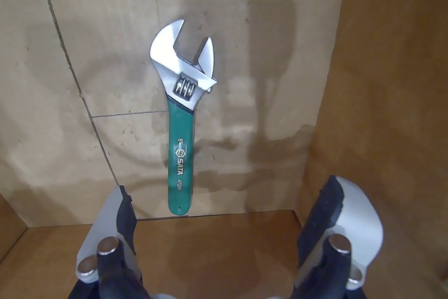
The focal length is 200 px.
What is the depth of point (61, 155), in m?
0.16
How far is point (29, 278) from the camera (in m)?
0.17
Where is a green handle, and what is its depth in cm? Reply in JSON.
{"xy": [180, 116], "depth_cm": 14.6}
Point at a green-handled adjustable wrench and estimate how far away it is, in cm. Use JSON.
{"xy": [186, 81], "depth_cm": 13.2}
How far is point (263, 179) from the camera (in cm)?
19.0
